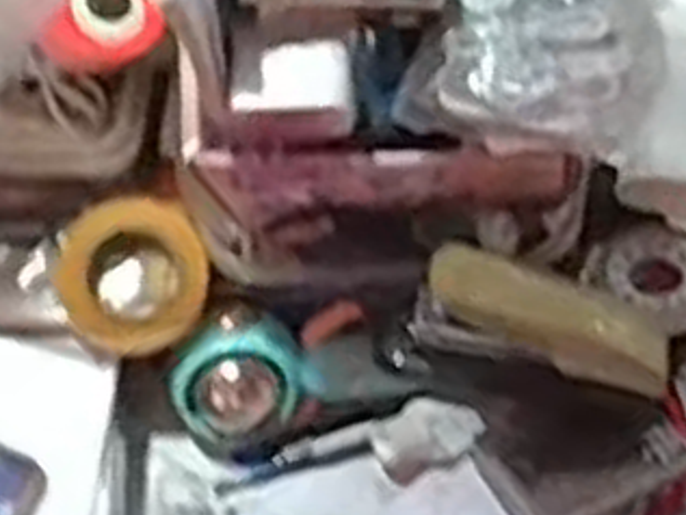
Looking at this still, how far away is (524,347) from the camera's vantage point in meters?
0.64

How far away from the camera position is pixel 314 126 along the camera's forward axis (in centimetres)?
57.6

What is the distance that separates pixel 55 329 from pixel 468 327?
17.3cm

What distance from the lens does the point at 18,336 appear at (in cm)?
67.4

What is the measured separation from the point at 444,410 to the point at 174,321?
0.12 m

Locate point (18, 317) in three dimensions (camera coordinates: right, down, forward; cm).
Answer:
(-13.5, 2.4, 67.8)

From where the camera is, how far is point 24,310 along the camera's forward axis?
67.9 cm

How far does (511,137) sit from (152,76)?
0.537 feet

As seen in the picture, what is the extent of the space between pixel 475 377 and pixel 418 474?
4.7 cm

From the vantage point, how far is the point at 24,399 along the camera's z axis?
66.3 cm

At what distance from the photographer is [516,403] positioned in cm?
68.3

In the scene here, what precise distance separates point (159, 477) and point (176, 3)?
0.25 metres

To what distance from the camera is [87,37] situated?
0.61 m

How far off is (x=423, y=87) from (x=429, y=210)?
8.0 centimetres

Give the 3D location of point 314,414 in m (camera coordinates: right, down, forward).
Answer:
(-0.012, 0.067, 0.698)

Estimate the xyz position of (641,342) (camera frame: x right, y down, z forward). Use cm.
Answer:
(12.3, 3.5, 66.2)

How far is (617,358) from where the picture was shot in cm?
65.2

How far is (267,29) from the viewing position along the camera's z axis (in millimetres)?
560
